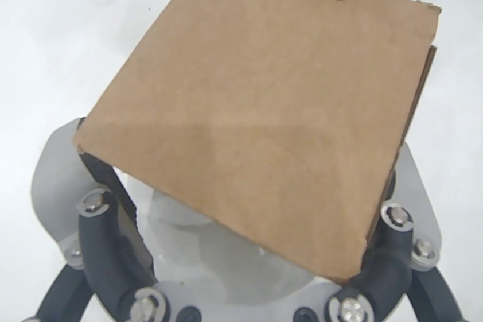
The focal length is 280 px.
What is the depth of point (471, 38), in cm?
18.4
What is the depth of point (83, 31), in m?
0.171
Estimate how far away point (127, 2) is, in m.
0.178
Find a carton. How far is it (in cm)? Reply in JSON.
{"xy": [267, 106], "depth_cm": 7.6}
